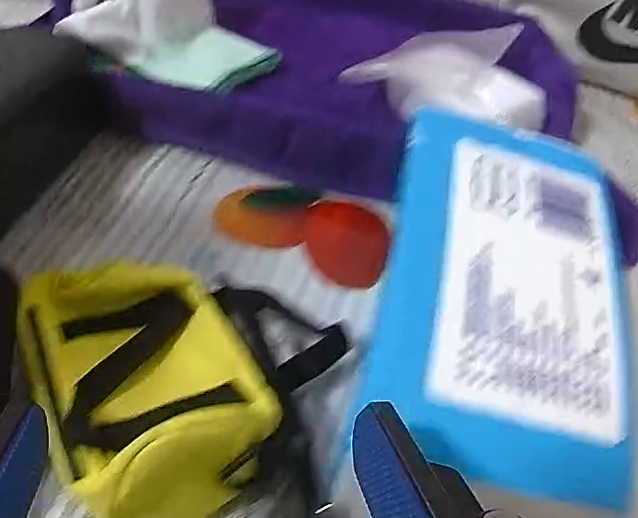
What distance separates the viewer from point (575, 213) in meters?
0.20

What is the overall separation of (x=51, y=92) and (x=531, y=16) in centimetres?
33.5

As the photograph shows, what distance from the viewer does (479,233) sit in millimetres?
185

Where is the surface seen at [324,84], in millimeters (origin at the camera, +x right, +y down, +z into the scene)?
(6, -107, 340)

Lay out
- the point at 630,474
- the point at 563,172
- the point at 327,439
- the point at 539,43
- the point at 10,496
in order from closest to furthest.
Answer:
the point at 10,496 < the point at 630,474 < the point at 327,439 < the point at 563,172 < the point at 539,43

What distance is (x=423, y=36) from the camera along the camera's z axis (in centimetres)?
35.6

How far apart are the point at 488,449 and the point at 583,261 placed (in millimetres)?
82

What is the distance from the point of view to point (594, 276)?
0.18 metres

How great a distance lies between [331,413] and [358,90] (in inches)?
8.34

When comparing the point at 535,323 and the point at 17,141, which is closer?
the point at 535,323

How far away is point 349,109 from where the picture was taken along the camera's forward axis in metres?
0.32

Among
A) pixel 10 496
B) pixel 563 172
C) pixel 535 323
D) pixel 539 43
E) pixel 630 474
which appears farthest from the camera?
pixel 539 43

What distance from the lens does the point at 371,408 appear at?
114 millimetres

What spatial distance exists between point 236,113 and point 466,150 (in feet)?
0.37

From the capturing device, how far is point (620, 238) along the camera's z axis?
0.27 metres

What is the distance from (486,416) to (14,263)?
206 millimetres

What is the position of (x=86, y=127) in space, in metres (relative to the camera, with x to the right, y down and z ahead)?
(-0.121, -0.071, 0.275)

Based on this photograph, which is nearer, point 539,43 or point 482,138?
point 482,138

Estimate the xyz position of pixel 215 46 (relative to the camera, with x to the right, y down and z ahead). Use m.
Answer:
(-0.061, -0.135, 0.335)

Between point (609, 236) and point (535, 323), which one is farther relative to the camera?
point (609, 236)

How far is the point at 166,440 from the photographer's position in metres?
0.14

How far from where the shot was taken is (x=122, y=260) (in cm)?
23.7

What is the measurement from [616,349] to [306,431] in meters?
0.11
